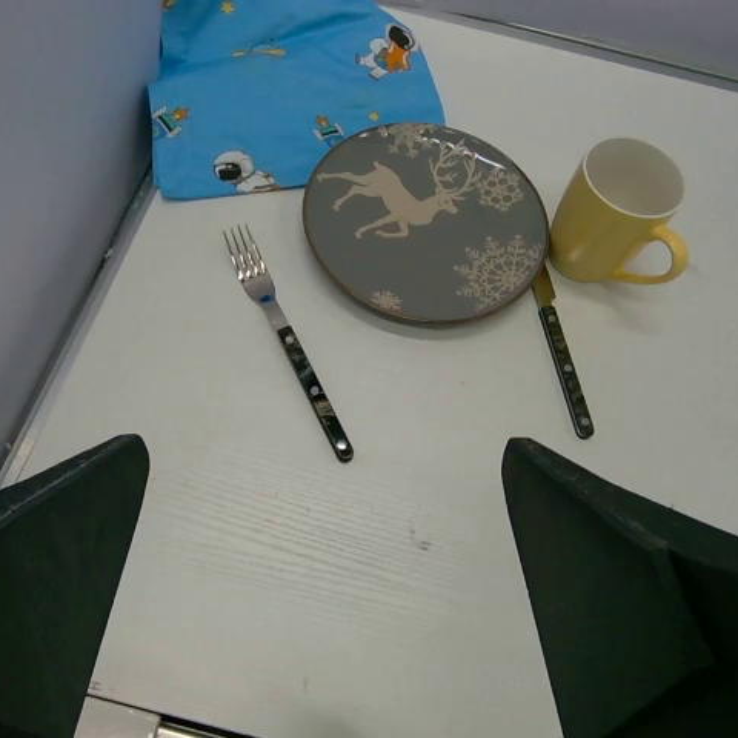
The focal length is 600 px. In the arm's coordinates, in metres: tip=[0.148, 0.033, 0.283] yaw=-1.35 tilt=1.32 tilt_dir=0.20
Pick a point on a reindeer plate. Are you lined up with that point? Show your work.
Reindeer plate: at (426, 220)
Where the gripper would land if lowered vertically: (306, 582)
Error right in the image ≈ 0.094 m
Error up in the image ≈ 0.303 m
Image right, in the arm's axes = (cos(yaw), sin(yaw)) = (cos(-1.35), sin(-1.35)) = (0.219, -0.976)
Image up, in the arm's axes = (-sin(yaw), cos(yaw)) = (0.976, 0.219)
Move = error right · image right + error up · image up = 0.094 · (0.219, -0.976) + 0.303 · (0.976, 0.219) = (0.316, -0.025) m
New position = tip + move = (0.148, 0.033) + (0.316, -0.025) = (0.464, 0.008) m
Length of the move = √(0.316² + (-0.025)²) = 0.317 m
Lined up (within 0.02 m)? 0.317 ≥ 0.02, so no
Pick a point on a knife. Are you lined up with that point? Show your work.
Knife: at (563, 365)
Where the gripper would land if lowered vertically: (306, 582)
Error right in the image ≈ 0.198 m
Error up in the image ≈ 0.167 m
Image right, in the arm's axes = (cos(yaw), sin(yaw)) = (cos(-1.35), sin(-1.35)) = (0.219, -0.976)
Image up, in the arm's axes = (-sin(yaw), cos(yaw)) = (0.976, 0.219)
Move = error right · image right + error up · image up = 0.198 · (0.219, -0.976) + 0.167 · (0.976, 0.219) = (0.206, -0.157) m
New position = tip + move = (0.148, 0.033) + (0.206, -0.157) = (0.354, -0.124) m
Length of the move = √(0.206² + (-0.157)²) = 0.259 m
Lined up (within 0.02 m)? 0.259 ≥ 0.02, so no
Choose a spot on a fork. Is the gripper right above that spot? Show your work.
Fork: at (288, 340)
Where the gripper would land if lowered vertically: (306, 582)
Error right in the image ≈ -0.020 m
Error up in the image ≈ 0.179 m
Image right, in the arm's axes = (cos(yaw), sin(yaw)) = (cos(-1.35), sin(-1.35)) = (0.219, -0.976)
Image up, in the arm's axes = (-sin(yaw), cos(yaw)) = (0.976, 0.219)
Move = error right · image right + error up · image up = -0.020 · (0.219, -0.976) + 0.179 · (0.976, 0.219) = (0.170, 0.059) m
New position = tip + move = (0.148, 0.033) + (0.170, 0.059) = (0.318, 0.092) m
Length of the move = √(0.170² + 0.059²) = 0.180 m
Lined up (within 0.02 m)? 0.180 ≥ 0.02, so no
